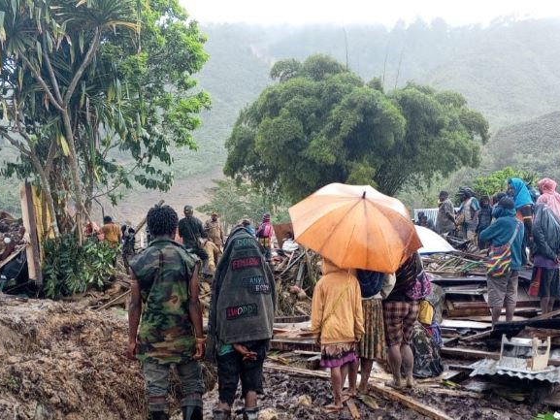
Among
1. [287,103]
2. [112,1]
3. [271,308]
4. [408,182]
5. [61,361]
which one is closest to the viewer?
[271,308]

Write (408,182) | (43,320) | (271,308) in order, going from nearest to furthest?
(271,308)
(43,320)
(408,182)

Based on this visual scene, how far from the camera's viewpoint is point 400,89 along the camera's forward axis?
2224 centimetres

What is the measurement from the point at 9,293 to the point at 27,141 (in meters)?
3.05

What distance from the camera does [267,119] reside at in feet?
68.6

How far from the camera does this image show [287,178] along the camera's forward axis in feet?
71.3

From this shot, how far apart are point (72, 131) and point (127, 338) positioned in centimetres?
665

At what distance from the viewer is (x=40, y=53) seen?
31.6 feet

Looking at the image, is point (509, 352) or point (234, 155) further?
point (234, 155)

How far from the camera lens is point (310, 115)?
20934 millimetres

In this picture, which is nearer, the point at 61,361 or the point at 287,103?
the point at 61,361

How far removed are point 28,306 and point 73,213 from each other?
5.32 metres

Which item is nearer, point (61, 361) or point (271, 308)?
point (271, 308)

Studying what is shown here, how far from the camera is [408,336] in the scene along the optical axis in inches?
192

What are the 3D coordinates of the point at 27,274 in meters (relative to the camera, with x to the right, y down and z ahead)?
(-5.08, 1.29, 10.79)

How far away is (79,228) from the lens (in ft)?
36.4

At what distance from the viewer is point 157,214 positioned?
12.5ft

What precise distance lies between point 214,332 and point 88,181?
362 inches

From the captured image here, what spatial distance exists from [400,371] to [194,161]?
58.8m

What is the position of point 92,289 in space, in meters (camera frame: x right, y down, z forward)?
(-3.73, 1.58, 10.65)

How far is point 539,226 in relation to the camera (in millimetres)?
6378

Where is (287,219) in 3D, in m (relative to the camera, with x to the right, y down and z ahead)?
(0.45, 0.56, 31.12)

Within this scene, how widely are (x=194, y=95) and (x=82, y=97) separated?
4.82 m
